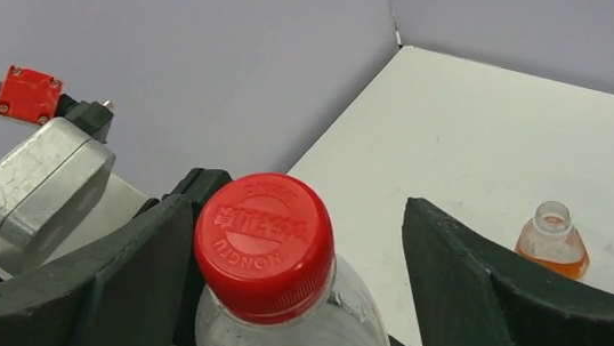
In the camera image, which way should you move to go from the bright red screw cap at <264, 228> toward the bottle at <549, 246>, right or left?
right
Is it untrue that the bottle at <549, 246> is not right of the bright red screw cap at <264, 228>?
yes
